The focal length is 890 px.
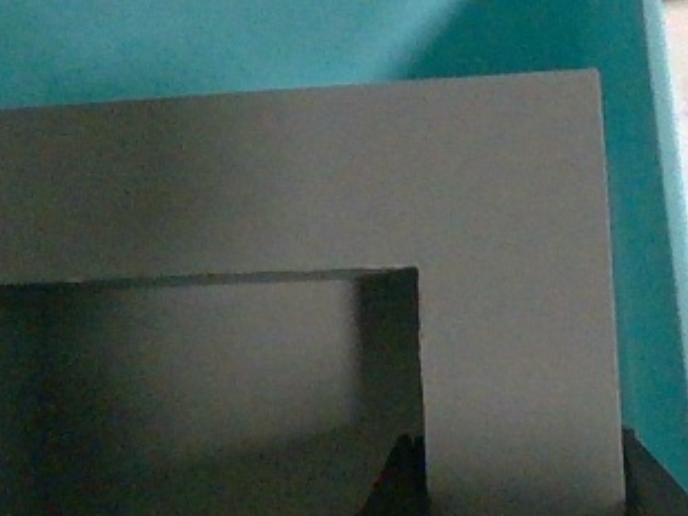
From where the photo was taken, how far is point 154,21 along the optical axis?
26.6 cm

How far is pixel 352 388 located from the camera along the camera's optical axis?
10.4cm

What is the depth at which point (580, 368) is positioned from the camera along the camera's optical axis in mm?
85

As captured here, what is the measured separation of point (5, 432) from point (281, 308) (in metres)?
0.034

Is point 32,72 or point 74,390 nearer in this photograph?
point 74,390

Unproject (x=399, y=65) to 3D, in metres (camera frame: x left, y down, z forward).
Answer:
(-0.018, -0.062, 0.284)

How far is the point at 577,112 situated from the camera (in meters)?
0.089

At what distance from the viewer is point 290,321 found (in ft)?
0.351

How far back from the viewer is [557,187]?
0.088m

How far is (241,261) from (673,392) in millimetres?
95

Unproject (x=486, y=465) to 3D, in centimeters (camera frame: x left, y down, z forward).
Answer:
(-1.4, 2.0, 8.6)

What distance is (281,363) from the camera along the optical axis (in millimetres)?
107

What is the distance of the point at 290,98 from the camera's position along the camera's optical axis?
95 millimetres

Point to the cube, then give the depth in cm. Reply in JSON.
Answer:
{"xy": [208, 190], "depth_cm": 9.6}

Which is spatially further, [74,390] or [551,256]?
[74,390]

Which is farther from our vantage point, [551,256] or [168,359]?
[168,359]

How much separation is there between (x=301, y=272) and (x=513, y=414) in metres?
0.026
